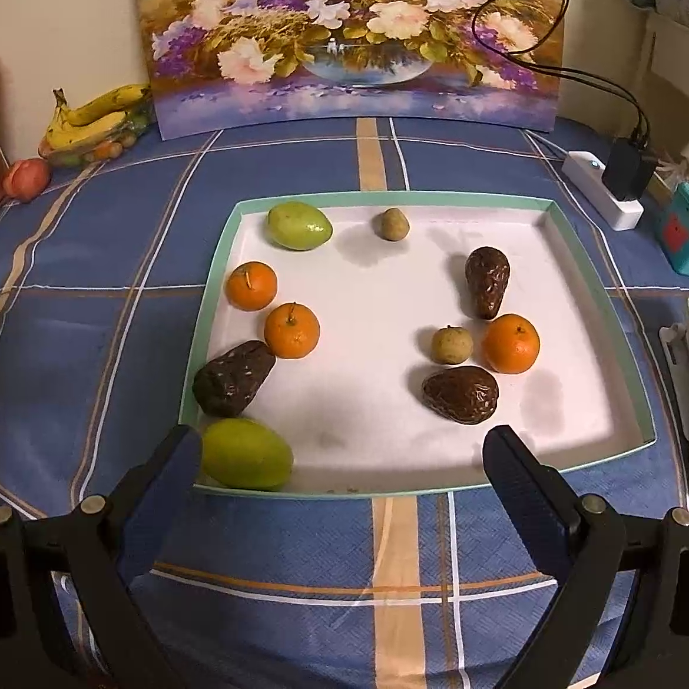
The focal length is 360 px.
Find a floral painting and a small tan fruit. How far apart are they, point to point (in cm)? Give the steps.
Floral painting: pixel (264, 23), depth ≈ 33.3 cm
Small tan fruit: pixel (451, 341), depth ≈ 21.5 cm
Offset across the image ≈ 43.2 cm
Depth offset = 33.3 - 21.5 = 11.8 cm
Distance = √(offset across the image² + depth offset²) = √(43.2² + 11.8²) = 44.8 cm
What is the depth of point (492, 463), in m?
0.098
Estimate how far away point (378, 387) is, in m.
0.222
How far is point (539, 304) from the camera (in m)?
0.251
